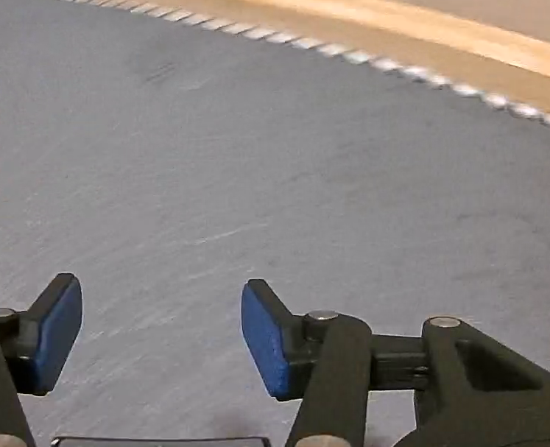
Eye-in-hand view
<question>Which sits closer to the camera, the surface at (x=295, y=291) or the surface at (x=366, y=107), in this frame?</question>
<answer>I'd say the surface at (x=295, y=291).</answer>
<question>Which sits closer to the camera, the surface at (x=174, y=314) or the surface at (x=214, y=126), in this frame?</question>
<answer>I'd say the surface at (x=174, y=314).</answer>
<question>Which sits closer to the camera, the surface at (x=527, y=23) or the surface at (x=449, y=239), in this frame?</question>
<answer>I'd say the surface at (x=449, y=239).</answer>
